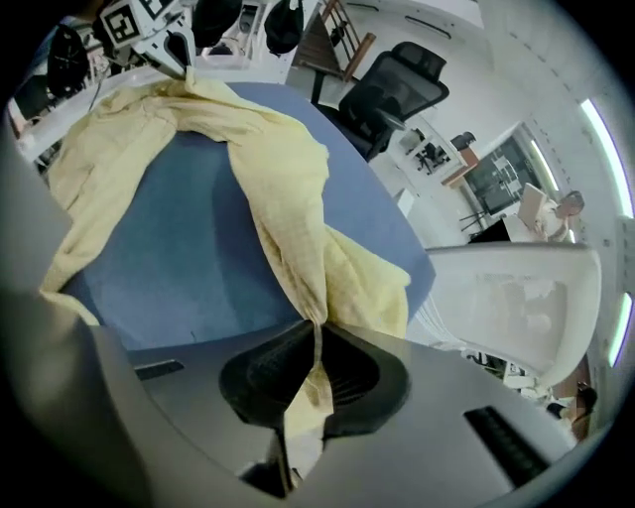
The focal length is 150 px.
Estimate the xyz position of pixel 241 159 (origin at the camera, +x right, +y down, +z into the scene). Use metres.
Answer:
(-0.089, -0.102, 0.145)

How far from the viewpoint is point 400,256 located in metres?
0.203

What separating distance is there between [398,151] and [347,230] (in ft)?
9.601

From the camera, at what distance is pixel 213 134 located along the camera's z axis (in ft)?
0.496

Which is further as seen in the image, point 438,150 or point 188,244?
point 438,150

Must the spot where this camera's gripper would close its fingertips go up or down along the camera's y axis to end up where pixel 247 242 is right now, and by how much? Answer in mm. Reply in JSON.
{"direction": "up", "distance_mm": 59}

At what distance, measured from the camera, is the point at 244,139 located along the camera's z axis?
152 millimetres

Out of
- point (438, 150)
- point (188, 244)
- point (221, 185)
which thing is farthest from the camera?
point (438, 150)

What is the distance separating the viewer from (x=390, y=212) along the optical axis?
22.9 centimetres

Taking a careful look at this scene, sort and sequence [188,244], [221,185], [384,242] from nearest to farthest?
[188,244], [221,185], [384,242]

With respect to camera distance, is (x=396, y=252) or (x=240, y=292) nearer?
(x=240, y=292)

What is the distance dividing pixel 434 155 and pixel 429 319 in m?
3.030

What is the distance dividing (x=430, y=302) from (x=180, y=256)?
0.428m

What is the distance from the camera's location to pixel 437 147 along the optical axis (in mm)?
1854

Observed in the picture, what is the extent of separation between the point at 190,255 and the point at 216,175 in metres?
0.095

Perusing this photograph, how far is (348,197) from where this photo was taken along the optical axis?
0.664ft

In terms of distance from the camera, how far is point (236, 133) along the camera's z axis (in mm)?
152

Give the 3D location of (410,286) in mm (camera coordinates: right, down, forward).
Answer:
(130, 54, 193)

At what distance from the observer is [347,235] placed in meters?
0.179

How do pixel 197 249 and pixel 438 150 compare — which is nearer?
pixel 197 249

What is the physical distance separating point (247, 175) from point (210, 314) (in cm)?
13.7

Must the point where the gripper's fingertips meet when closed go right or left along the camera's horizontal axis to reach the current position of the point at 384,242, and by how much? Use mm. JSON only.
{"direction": "right", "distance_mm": 98}

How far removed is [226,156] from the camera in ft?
0.501

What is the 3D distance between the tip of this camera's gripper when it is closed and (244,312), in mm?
56

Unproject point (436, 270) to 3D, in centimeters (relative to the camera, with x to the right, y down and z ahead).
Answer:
(21.1, 3.9, 23.1)

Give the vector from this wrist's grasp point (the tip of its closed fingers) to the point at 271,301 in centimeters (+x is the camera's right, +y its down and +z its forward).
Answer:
(-3.5, -0.7, 1.7)

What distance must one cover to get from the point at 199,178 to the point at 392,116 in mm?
728
